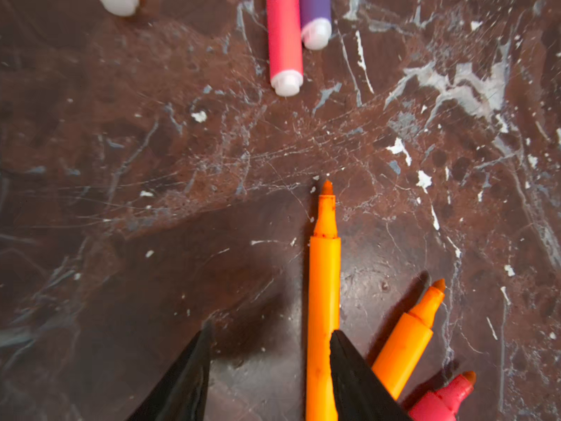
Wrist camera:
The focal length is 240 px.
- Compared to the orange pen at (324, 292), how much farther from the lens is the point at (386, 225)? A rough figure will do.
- 0.02 meters
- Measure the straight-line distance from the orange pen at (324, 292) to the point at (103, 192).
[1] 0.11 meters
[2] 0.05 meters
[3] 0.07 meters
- 1
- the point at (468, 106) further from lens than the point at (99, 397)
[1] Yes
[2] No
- 1
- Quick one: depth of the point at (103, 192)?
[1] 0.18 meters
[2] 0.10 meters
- 2
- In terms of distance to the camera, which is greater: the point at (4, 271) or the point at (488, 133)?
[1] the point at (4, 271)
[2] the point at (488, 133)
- 2
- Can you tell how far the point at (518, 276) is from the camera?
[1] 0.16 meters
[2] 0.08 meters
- 1
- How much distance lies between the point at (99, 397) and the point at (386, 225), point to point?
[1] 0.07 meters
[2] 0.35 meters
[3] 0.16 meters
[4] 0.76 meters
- 3
